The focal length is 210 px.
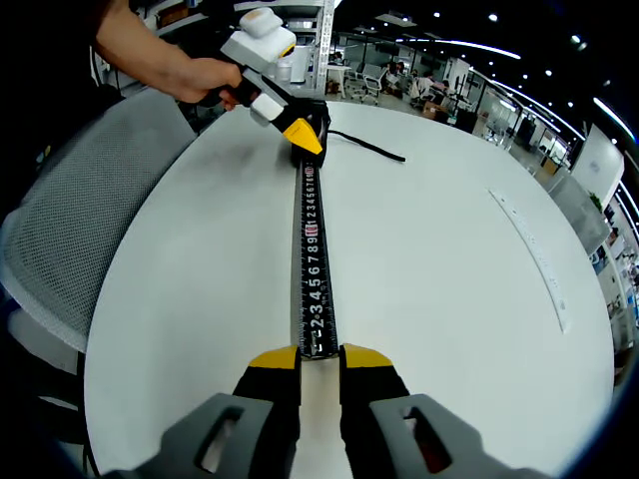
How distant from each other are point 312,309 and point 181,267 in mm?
129

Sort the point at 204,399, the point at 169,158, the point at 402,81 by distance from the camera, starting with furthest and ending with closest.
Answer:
the point at 402,81, the point at 169,158, the point at 204,399

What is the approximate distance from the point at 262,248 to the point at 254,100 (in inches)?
6.46

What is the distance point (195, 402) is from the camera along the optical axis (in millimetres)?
97

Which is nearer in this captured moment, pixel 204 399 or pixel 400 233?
pixel 204 399

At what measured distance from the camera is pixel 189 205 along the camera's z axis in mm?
214

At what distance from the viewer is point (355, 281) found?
0.563 feet

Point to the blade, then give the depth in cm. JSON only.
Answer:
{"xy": [315, 259], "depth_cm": 16.3}

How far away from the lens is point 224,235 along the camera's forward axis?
0.625ft

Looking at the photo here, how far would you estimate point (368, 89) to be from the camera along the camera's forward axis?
11.352 ft

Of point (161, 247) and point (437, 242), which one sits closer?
point (161, 247)

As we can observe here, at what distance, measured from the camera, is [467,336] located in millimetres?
143

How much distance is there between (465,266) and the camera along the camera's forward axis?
0.625 feet

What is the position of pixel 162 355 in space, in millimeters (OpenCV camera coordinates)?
(-125, 85, 112)

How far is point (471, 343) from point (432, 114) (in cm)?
493.5

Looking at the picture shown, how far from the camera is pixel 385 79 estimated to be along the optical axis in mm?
3826

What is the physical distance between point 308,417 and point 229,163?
1.041ft

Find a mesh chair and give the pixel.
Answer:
(90, 211)

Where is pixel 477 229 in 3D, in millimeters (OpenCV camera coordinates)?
(212, -24, 232)
